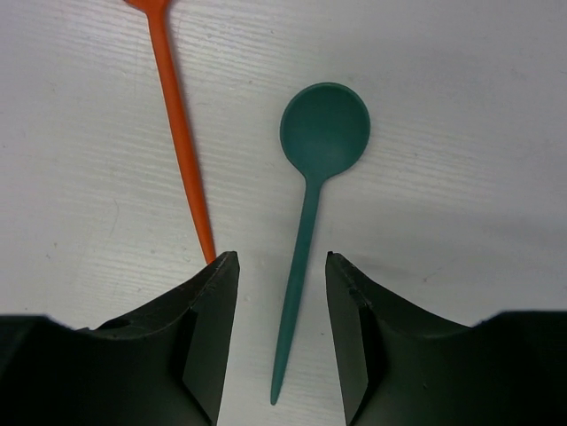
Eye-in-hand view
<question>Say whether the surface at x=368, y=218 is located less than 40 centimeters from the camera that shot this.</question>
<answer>yes</answer>
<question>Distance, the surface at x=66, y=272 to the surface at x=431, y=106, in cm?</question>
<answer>20.9</answer>
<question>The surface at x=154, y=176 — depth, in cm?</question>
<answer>17.8</answer>
